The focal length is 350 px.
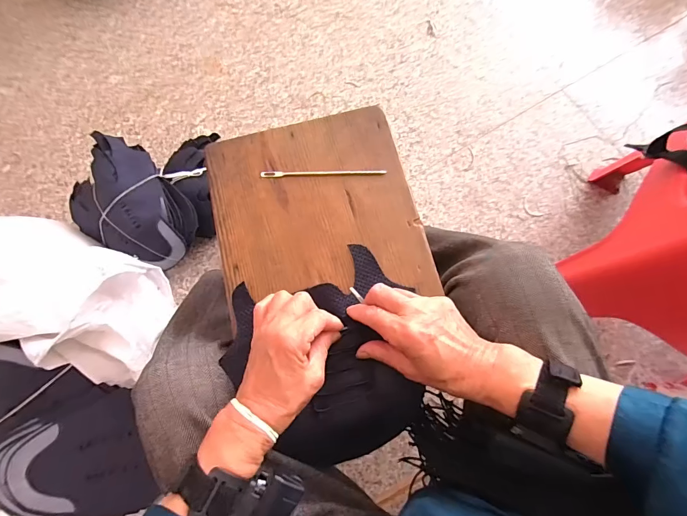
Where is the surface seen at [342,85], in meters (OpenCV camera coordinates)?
(-0.002, -0.463, 0.948)

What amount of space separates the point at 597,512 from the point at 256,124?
953 mm

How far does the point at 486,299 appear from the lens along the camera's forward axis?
1.123 feet

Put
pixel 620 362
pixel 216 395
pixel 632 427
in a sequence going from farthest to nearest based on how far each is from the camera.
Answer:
pixel 620 362 → pixel 216 395 → pixel 632 427

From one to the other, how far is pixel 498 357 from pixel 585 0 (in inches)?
48.64

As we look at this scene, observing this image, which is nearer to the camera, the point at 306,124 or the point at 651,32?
the point at 306,124

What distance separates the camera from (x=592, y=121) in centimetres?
90.2

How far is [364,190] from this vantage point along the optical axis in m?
0.41

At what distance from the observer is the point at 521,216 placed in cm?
83.7

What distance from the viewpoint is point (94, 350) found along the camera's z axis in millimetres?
598

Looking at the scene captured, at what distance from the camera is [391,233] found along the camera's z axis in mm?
401

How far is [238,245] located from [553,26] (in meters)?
1.09

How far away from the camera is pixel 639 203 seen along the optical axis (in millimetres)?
553

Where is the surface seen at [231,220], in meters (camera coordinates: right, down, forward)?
(-0.131, -0.044, 0.412)

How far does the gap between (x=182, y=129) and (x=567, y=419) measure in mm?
996

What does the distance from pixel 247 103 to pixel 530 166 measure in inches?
29.23

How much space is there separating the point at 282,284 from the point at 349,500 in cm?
24.7

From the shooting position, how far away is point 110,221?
2.320 ft

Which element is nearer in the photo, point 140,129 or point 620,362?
point 620,362

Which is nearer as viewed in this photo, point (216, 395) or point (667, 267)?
point (216, 395)

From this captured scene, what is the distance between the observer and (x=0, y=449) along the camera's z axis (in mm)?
559

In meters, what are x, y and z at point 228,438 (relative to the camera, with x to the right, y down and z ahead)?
(-0.093, 0.145, 0.283)

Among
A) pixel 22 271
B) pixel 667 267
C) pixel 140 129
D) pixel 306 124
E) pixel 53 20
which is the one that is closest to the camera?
pixel 306 124
